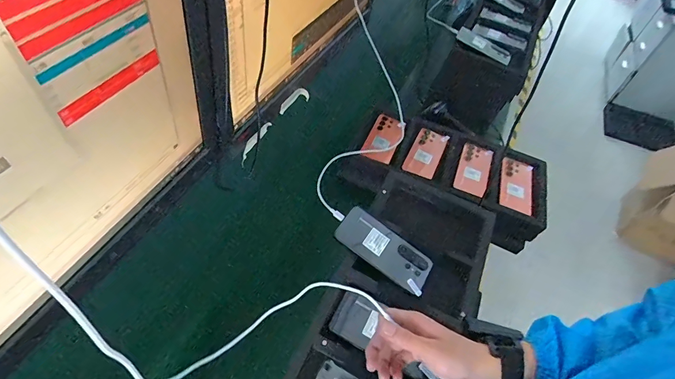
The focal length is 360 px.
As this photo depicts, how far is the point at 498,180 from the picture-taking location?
0.86 meters

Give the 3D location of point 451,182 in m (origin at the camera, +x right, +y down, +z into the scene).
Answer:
(0.269, -0.015, 0.853)

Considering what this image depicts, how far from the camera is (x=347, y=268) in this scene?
59.4 cm

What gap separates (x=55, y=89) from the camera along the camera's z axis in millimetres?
187

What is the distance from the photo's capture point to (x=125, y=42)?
0.21m

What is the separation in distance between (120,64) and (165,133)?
83 millimetres

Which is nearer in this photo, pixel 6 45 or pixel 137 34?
pixel 6 45

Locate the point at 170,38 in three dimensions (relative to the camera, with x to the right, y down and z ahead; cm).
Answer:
(-11.2, -10.1, 24.4)

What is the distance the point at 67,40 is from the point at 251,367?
56.5 cm

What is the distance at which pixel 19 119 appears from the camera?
178 mm

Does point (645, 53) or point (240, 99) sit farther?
point (645, 53)

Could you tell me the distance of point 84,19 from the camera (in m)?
0.18

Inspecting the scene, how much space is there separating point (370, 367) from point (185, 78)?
1.202 ft

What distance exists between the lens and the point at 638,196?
1322mm

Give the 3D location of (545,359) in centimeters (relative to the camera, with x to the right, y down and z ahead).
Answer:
(22.2, 18.1, 38.3)

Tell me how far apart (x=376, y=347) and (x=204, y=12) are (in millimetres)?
393

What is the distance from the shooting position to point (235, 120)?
363 millimetres

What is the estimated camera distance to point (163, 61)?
247 millimetres

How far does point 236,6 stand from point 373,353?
39.2 centimetres

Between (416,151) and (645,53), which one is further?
(645,53)

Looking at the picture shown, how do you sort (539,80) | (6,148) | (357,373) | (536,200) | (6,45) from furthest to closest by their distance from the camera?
1. (539,80)
2. (536,200)
3. (357,373)
4. (6,148)
5. (6,45)

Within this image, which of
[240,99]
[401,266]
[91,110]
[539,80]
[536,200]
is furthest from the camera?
[539,80]

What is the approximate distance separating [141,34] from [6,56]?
2.97 inches
